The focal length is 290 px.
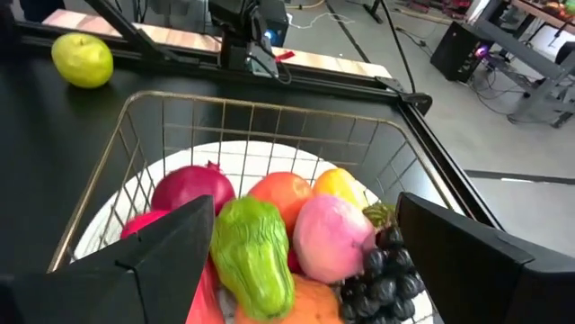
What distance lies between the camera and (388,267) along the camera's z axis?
0.730 feet

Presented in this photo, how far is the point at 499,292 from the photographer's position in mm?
63

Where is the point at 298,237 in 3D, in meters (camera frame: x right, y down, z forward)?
(0.011, 0.066, 0.251)

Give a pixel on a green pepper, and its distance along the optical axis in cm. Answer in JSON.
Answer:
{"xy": [252, 256], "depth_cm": 21.0}

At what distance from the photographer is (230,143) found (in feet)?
1.395

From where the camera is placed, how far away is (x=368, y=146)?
1.625 feet

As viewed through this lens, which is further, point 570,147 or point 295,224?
point 570,147

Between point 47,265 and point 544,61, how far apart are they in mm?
3516

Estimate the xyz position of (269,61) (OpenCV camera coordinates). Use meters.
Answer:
(-0.032, -0.184, 0.553)

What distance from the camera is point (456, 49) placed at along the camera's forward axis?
9.787 ft

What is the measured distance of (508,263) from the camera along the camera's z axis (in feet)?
0.200

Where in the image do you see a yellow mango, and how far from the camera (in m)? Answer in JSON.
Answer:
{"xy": [341, 187], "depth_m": 0.318}

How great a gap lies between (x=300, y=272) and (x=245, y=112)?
0.303 meters

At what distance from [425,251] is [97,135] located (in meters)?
0.414

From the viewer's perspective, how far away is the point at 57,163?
1.101 feet

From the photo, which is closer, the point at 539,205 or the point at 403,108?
the point at 403,108

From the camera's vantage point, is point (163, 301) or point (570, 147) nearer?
point (163, 301)

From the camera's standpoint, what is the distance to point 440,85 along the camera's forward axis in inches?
115.84

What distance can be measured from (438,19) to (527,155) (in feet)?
9.133
